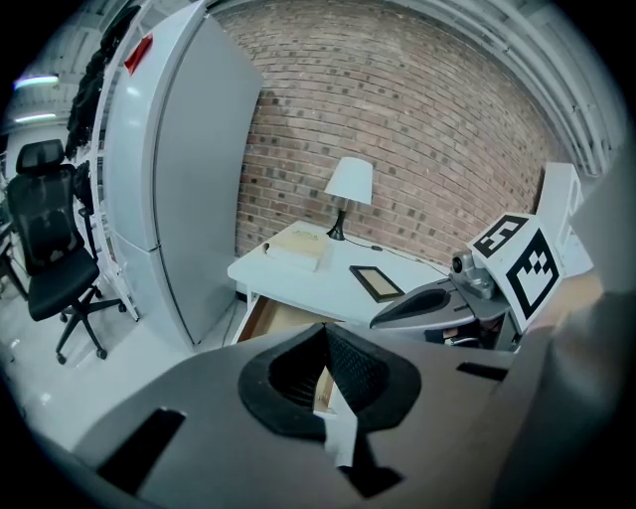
Ranking the drawer at 270,320 and point 455,190 by depth, the farther comes out as point 455,190.
Relative to the camera, point 315,273 sits at a depth of forty centimetres.
The distance from the camera to point 295,115 comes out to sixty-three centimetres.
Straight-line distance, the drawer at 270,320 to point 315,273: twenty-five centimetres.
